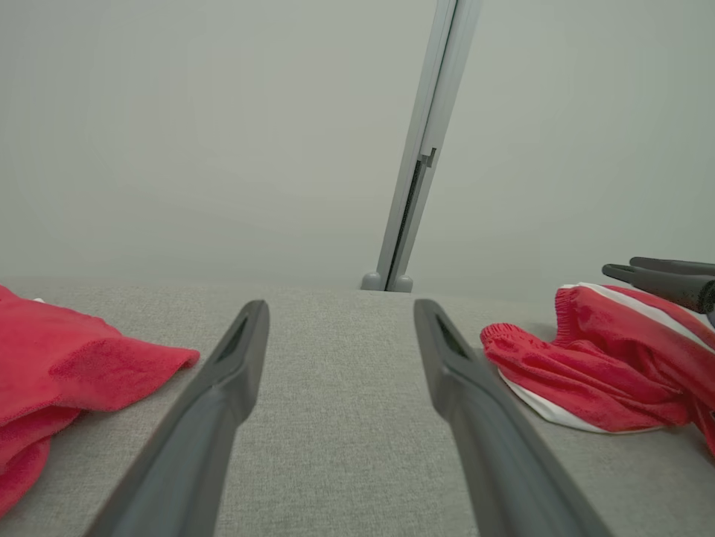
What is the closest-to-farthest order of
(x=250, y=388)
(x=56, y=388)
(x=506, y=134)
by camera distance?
(x=250, y=388), (x=56, y=388), (x=506, y=134)

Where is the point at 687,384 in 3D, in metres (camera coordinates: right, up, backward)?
(0.245, -0.086, -0.266)

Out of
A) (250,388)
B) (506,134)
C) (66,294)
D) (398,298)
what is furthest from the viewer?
(506,134)

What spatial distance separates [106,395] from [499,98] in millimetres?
699

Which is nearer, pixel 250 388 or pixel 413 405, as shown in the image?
pixel 250 388

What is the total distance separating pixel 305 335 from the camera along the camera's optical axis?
0.317 m

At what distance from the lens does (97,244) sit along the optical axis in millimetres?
635

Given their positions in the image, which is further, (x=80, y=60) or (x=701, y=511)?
(x=80, y=60)

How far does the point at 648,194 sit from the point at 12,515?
1.044 metres

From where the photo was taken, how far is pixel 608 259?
0.843 m

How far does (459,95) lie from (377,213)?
244 mm

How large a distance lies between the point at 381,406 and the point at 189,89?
55.2cm

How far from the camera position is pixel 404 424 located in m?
0.241

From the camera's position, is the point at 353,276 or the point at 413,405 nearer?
the point at 413,405

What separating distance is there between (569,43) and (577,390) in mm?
623

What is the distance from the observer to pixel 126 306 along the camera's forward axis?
1.044 ft

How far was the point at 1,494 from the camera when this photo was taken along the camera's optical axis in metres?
0.139

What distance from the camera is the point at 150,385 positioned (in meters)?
0.218

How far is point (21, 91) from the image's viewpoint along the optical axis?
513 millimetres

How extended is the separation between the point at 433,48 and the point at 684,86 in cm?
50.9

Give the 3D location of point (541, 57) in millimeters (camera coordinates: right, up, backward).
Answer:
(312, 358, -630)

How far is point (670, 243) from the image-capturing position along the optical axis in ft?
2.820

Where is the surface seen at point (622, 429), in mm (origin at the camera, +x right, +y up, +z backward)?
(195, -119, -264)
